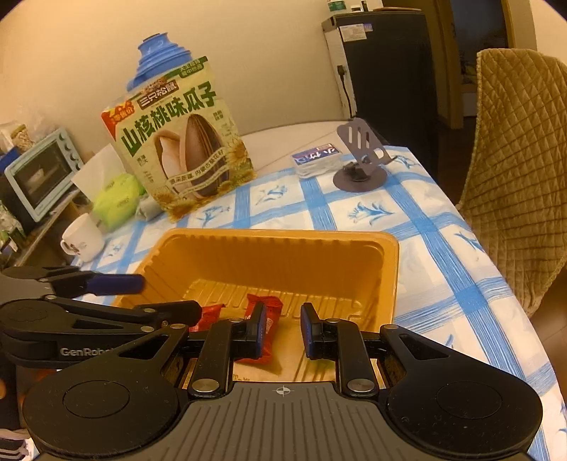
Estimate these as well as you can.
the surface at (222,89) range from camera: 92.1 centimetres.
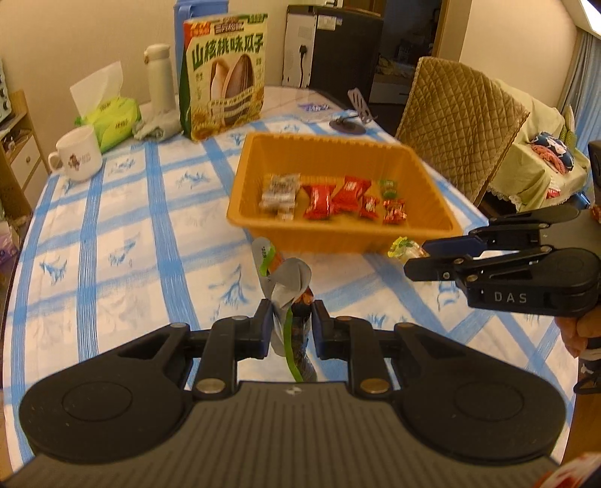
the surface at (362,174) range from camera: 44.7 centimetres.
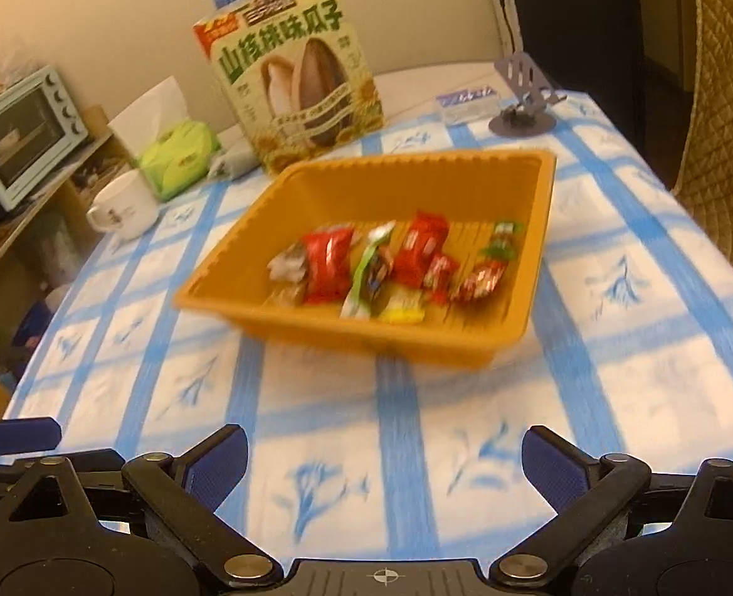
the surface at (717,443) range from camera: 20.7 centimetres.
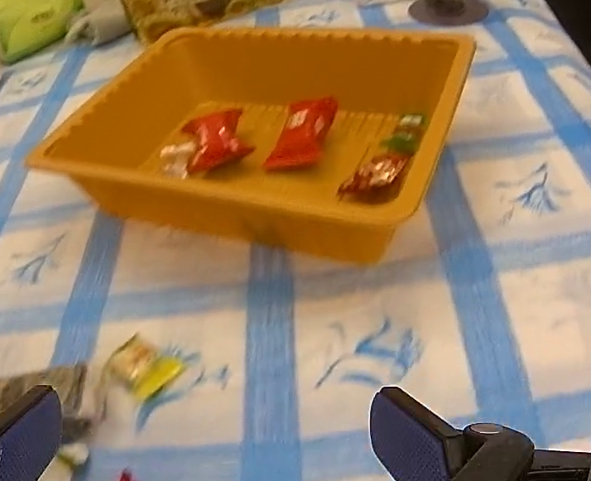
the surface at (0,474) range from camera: 8.7 centimetres.
